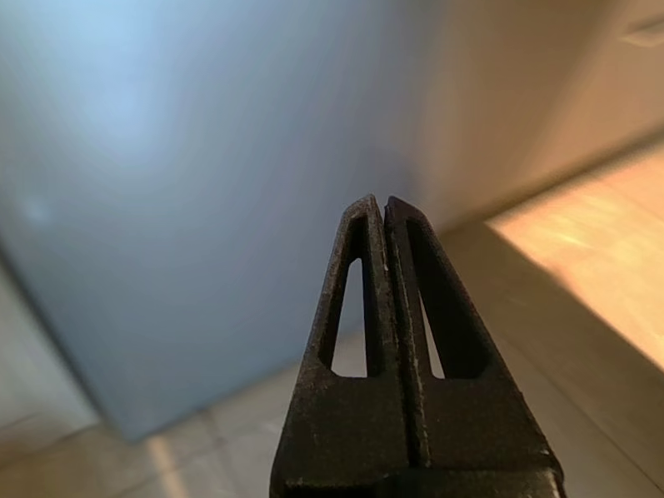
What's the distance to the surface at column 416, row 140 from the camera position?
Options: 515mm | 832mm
832mm

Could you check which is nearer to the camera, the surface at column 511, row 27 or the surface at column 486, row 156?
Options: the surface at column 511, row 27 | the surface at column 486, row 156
the surface at column 511, row 27

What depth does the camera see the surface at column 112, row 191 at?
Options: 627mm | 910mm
627mm

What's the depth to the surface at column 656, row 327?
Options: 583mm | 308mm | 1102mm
1102mm

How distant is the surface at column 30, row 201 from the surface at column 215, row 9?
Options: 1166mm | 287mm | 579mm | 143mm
287mm

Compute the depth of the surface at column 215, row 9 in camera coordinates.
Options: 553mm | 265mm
553mm

